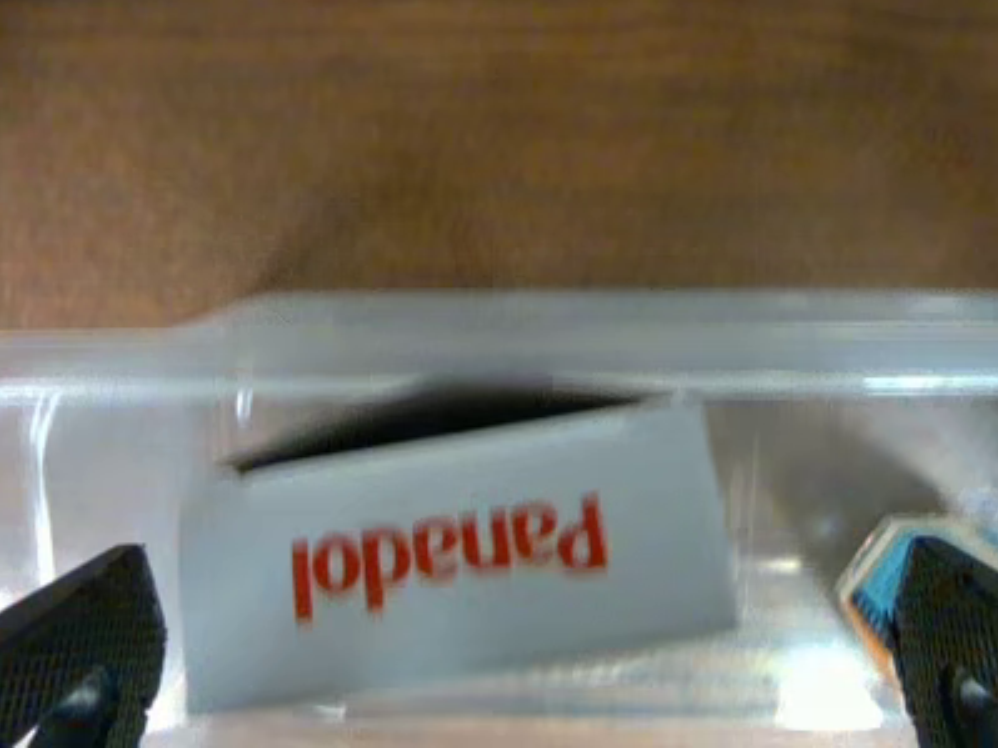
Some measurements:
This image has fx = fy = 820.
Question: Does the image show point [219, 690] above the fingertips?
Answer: no

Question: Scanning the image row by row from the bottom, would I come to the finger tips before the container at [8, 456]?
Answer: yes

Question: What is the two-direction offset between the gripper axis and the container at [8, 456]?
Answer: 0.126 m to the left; 0.047 m down

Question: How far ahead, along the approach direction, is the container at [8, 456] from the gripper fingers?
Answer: 0.086 m

